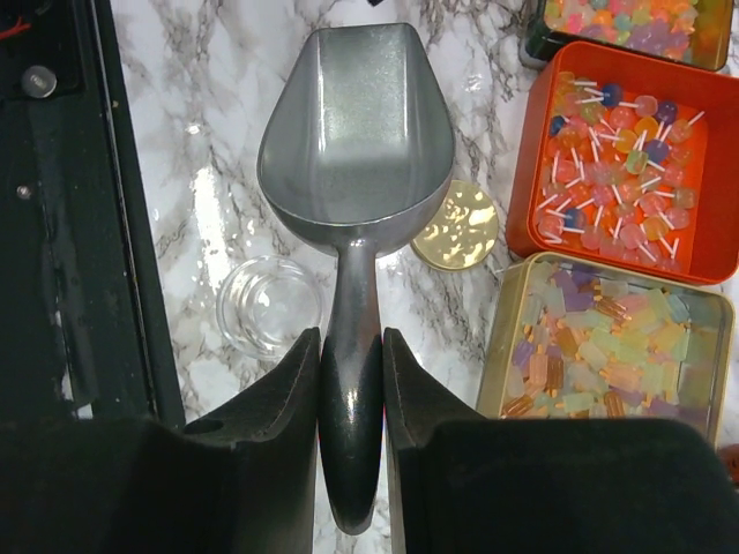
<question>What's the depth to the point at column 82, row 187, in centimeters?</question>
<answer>41</answer>
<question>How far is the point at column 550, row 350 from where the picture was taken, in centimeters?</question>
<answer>40</answer>
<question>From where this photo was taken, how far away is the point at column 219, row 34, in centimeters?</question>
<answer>43</answer>
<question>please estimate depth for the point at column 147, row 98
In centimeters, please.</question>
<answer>42</answer>
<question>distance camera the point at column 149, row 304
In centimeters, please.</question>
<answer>40</answer>
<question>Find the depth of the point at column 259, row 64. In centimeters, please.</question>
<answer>43</answer>
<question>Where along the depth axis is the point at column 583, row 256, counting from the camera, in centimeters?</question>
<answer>38</answer>
